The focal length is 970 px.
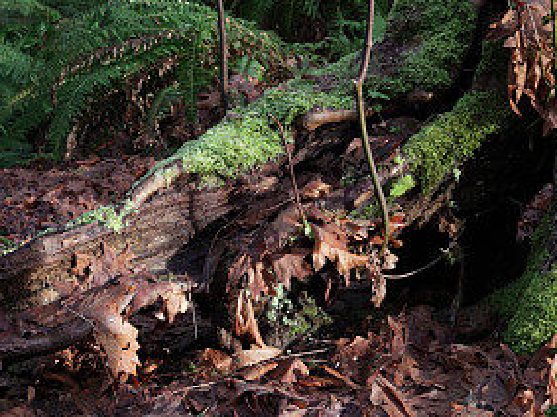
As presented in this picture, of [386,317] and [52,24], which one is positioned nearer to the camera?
[386,317]

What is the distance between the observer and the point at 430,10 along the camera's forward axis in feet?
14.8

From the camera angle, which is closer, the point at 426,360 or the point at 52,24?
the point at 426,360

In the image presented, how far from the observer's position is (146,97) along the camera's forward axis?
22.6ft

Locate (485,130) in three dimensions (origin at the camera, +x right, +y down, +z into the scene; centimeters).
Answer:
(88, -33, 419)

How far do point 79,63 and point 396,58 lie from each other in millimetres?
2806

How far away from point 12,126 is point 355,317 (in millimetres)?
3803

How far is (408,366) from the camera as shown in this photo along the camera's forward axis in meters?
3.87

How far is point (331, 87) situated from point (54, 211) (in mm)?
2199

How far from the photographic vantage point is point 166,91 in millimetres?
6638

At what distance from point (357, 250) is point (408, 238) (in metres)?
0.41

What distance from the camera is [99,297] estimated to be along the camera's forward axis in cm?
377

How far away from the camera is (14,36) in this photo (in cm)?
823

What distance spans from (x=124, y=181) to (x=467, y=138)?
2.65 meters

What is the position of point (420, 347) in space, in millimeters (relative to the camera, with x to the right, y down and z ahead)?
(606, 595, 4131)

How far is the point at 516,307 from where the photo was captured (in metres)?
4.18

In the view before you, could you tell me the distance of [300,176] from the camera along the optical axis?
4.19m

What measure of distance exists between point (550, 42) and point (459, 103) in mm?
464

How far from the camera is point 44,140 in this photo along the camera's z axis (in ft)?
23.7

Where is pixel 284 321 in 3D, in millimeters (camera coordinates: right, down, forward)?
(24, 480, 4078)
